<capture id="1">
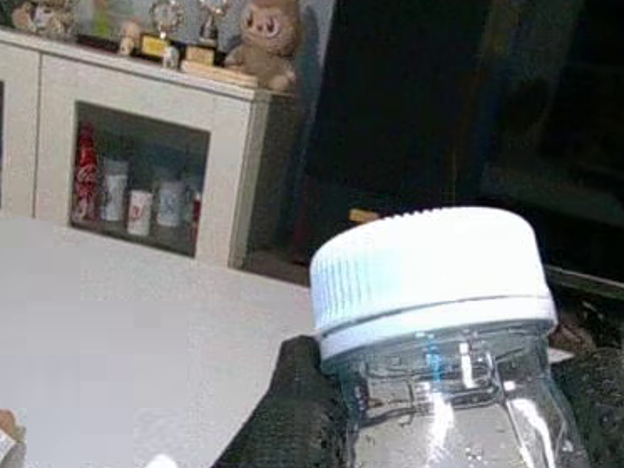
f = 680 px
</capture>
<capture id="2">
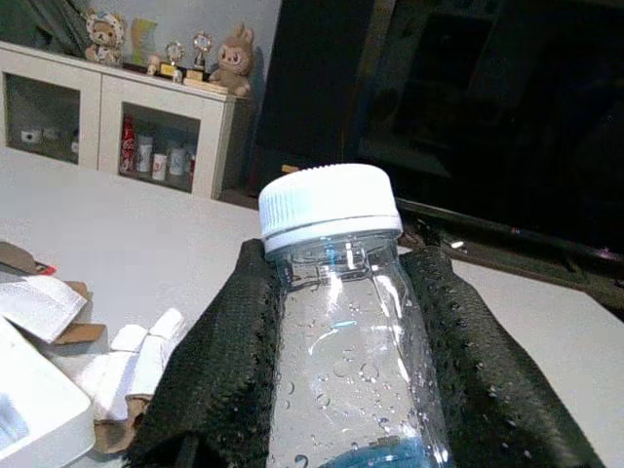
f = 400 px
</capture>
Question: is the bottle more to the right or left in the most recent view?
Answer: left

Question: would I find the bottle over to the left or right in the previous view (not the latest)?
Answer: left

